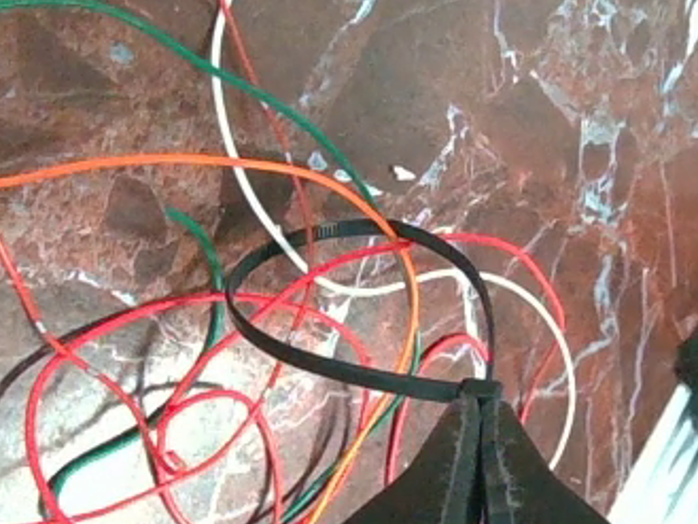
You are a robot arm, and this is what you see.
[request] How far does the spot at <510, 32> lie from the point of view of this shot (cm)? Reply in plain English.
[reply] The camera is separated from the spot at <510, 32> by 27.6cm.
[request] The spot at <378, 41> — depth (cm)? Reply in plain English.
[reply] In camera coordinates, the spot at <378, 41> has a depth of 24.2cm.
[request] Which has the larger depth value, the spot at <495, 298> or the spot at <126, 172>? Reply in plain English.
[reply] Seen from the camera, of the spot at <495, 298> and the spot at <126, 172> the further one is the spot at <495, 298>.
